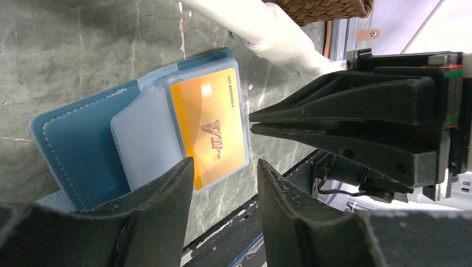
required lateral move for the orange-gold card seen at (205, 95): left
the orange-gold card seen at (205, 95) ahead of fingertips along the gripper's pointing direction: 4.8 centimeters
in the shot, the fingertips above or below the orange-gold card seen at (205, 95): below
